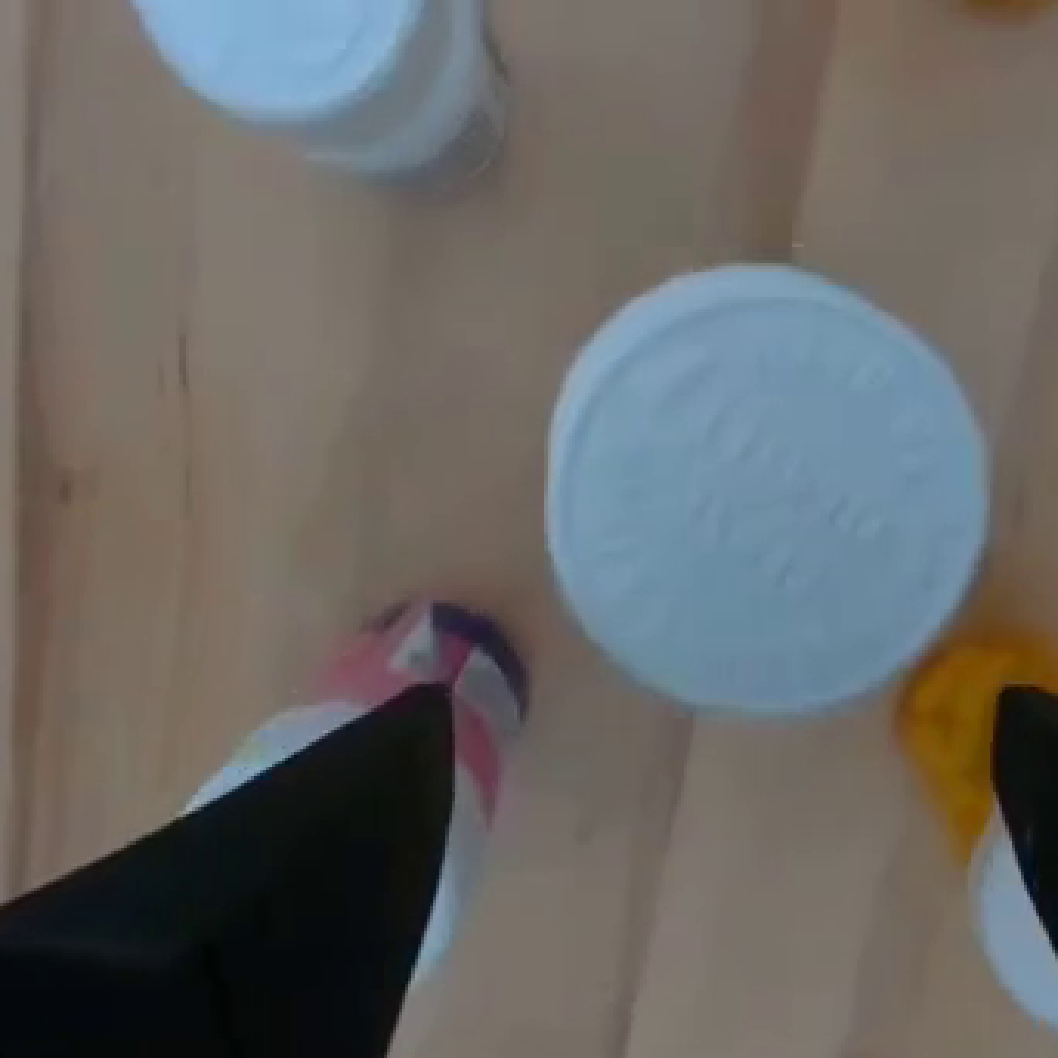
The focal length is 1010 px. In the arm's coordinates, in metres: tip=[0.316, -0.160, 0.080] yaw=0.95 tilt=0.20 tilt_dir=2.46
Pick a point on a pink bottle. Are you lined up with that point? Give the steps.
Pink bottle: at (437, 657)
Spot straight below the gripper: (741, 737)
Offset right in the image: about -0.047 m
Offset up in the image: about -0.007 m (measured in the arm's xy plane; from this camera angle, the point appears above the landing spot)
Image right, in the arm's axes = (cos(yaw), sin(yaw)) = (cos(0.95), sin(0.95)) = (0.582, 0.813)
Image up, in the arm's axes = (-sin(yaw), cos(yaw)) = (-0.813, 0.582)
Move = offset right * image right + offset up * image up = -0.047 * (0.582, 0.813) + (-0.007) * (-0.813, 0.582) = (-0.022, -0.042) m
New position = tip + move = (0.316, -0.160) + (-0.022, -0.042) = (0.294, -0.202) m
Length of the move = sqrt((-0.022)^2 + (-0.042)^2) = 0.047 m
Lined up (within 0.02 m)? 0.047 >= 0.02, so no
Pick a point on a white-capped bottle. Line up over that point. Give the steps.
White-capped bottle: at (771, 490)
Spot straight below the gripper: (741, 737)
Offset right in the image: about 0.002 m
Offset up in the image: about 0.028 m
Image right, in the arm's axes = (cos(yaw), sin(yaw)) = (cos(0.95), sin(0.95)) = (0.582, 0.813)
Image up, in the arm's axes = (-sin(yaw), cos(yaw)) = (-0.813, 0.582)
Move = offset right * image right + offset up * image up = 0.002 * (0.582, 0.813) + 0.028 * (-0.813, 0.582) = (-0.022, 0.018) m
New position = tip + move = (0.316, -0.160) + (-0.022, 0.018) = (0.294, -0.142) m
Length of the move = sqrt((-0.022)^2 + 0.018^2) = 0.028 m
Lined up already (within 0.02 m)? 0.028 >= 0.02, so no
